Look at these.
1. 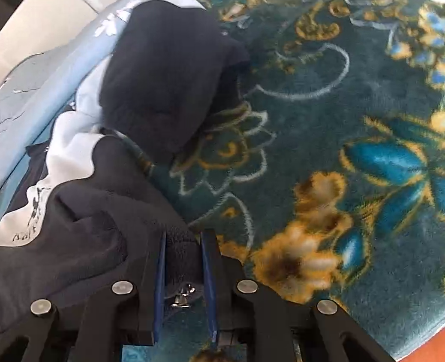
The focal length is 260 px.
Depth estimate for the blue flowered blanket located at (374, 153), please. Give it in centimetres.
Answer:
About 12.7 centimetres
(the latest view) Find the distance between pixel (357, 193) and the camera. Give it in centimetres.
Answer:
About 12.4 centimetres
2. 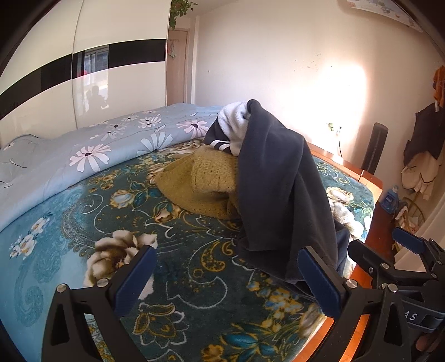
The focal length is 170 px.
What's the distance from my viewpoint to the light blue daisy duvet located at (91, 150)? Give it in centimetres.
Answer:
About 52.9 centimetres
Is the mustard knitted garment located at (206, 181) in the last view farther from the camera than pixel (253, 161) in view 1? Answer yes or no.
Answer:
Yes
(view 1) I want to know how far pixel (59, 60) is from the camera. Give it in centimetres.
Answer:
About 114.1 centimetres
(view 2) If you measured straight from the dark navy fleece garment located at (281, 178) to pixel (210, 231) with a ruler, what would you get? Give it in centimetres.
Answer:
About 17.8 centimetres
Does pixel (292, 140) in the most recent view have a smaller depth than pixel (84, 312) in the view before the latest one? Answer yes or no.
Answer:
No
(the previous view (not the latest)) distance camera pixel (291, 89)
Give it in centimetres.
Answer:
About 17.8 centimetres
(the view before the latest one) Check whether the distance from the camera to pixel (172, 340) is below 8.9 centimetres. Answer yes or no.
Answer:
No
